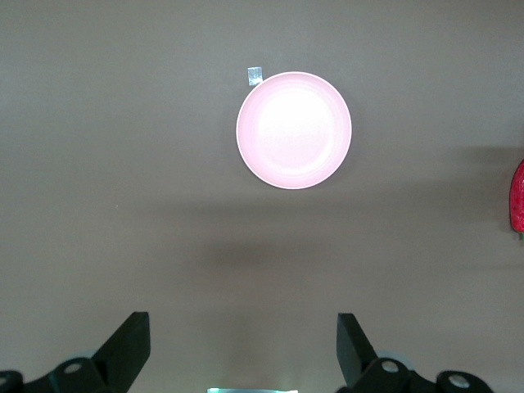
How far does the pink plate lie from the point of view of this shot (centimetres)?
About 55.8 centimetres

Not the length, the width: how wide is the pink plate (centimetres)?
About 19.7 centimetres

